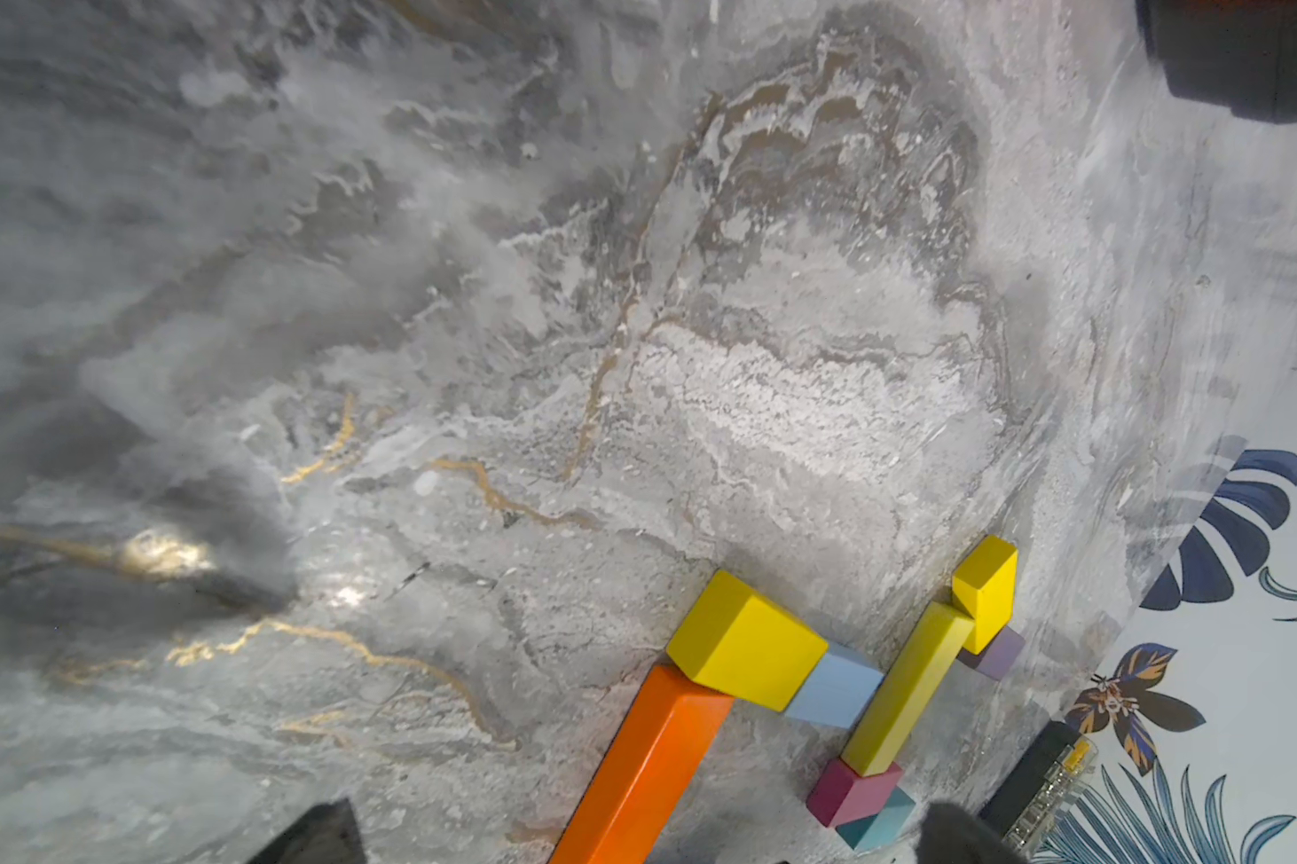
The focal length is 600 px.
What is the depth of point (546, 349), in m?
0.119
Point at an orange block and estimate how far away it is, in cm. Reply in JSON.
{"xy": [678, 715], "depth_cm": 17.9}
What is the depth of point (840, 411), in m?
0.184
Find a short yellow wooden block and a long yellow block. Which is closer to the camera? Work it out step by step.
Short yellow wooden block: pixel (742, 648), depth ≈ 18.0 cm
Long yellow block: pixel (944, 630), depth ≈ 28.7 cm
Comparison: 18.0 < 28.7
Closer to the camera: short yellow wooden block
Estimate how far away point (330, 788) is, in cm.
13.4
